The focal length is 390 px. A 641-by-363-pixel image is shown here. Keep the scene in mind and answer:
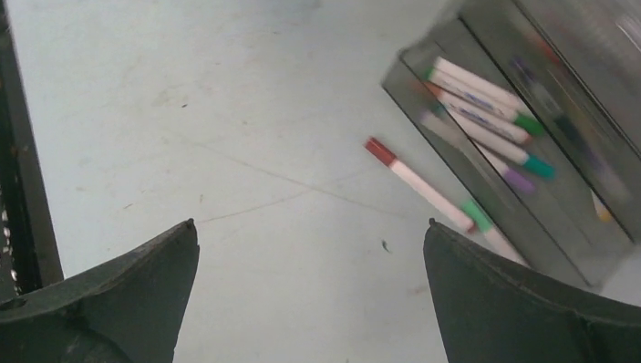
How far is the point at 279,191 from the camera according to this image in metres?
0.33

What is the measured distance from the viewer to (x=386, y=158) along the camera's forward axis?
34.8 cm

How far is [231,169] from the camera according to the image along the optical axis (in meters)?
0.33

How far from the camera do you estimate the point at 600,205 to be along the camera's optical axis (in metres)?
0.36

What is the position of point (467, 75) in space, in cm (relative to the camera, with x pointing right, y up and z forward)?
(13.6, 9.9, 36.8)

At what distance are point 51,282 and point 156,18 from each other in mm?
238

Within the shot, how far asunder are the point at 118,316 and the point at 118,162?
0.870ft

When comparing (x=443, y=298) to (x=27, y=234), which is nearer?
(x=443, y=298)

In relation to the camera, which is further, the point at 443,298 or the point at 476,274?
the point at 443,298

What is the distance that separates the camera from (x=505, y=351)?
0.09 metres

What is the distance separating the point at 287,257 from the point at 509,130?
23.2 centimetres

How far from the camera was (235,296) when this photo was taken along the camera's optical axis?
309mm

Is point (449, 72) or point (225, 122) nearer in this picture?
point (225, 122)

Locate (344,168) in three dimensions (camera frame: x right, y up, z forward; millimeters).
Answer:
(21, 11, 348)

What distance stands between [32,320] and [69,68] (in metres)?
0.34

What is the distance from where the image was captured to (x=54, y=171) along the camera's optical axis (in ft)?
1.01

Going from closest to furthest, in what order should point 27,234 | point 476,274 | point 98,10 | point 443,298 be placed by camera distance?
point 476,274 < point 443,298 < point 27,234 < point 98,10

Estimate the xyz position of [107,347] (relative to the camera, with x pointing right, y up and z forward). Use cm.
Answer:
(-4.5, -3.5, 8.2)

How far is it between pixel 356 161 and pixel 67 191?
0.24 metres

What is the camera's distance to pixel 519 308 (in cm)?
8.1

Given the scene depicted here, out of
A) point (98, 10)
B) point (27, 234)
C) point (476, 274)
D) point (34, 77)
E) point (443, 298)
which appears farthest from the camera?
point (98, 10)

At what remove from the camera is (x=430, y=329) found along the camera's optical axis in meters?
0.33

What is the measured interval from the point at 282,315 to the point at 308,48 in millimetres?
238
